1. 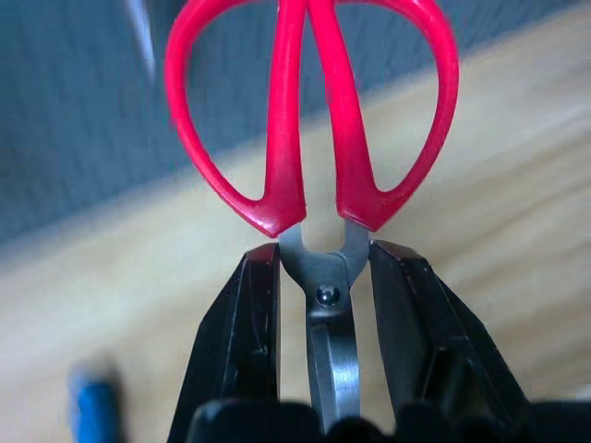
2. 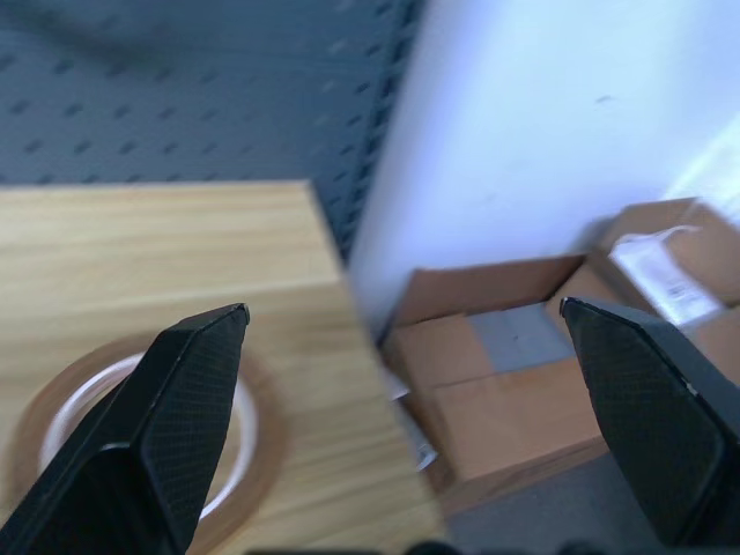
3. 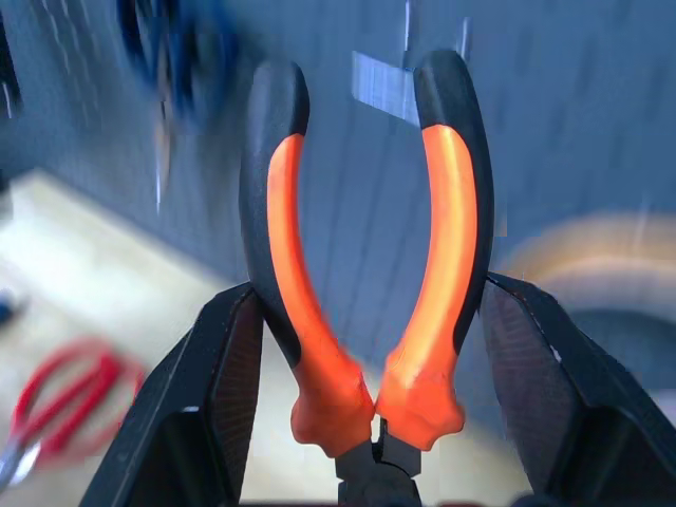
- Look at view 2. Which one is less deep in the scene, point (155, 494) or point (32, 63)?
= point (155, 494)
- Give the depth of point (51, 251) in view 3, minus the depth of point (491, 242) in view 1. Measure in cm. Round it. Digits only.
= 22
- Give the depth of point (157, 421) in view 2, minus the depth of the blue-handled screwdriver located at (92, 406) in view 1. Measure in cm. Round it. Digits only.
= -16
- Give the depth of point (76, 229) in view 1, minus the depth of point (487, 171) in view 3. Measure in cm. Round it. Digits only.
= 21
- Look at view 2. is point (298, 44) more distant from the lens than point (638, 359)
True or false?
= True.
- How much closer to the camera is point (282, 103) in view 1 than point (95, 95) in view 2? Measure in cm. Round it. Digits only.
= 17
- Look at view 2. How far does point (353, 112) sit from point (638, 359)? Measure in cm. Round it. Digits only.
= 31
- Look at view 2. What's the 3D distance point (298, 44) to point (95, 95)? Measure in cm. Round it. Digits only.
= 13
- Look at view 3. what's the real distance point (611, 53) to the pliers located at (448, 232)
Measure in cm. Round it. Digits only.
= 12
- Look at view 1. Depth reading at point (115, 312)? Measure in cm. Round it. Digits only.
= 26
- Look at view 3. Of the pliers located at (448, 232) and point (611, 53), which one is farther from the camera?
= point (611, 53)
